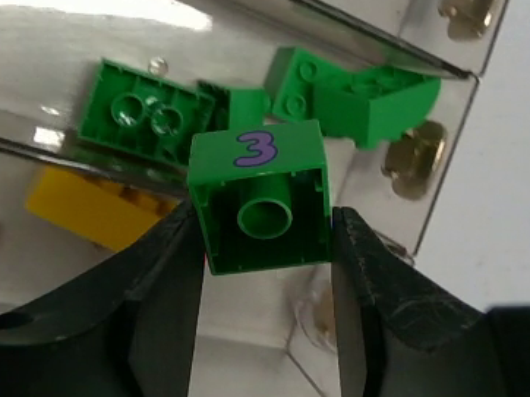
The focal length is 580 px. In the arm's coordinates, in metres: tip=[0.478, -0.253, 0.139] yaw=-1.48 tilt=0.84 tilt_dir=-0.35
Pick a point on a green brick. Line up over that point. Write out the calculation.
Green brick: at (259, 185)
Where the gripper would land: (268, 218)
Error right in the image ≈ -0.007 m
Error up in the image ≈ 0.011 m
Image right, in the arm's axes = (cos(yaw), sin(yaw)) = (cos(-1.48), sin(-1.48)) = (0.091, -0.996)
Image up, in the arm's axes = (-sin(yaw), cos(yaw)) = (0.996, 0.091)
Move = error right · image right + error up · image up = -0.007 · (0.091, -0.996) + 0.011 · (0.996, 0.091) = (0.010, 0.008) m
Target = tip + move = (0.478, -0.253) + (0.010, 0.008) = (0.488, -0.245) m
Distance to move = √(0.010² + 0.008²) = 0.013 m
Lined up before moving (within 0.02 m)? 0.013 < 0.02, so yes
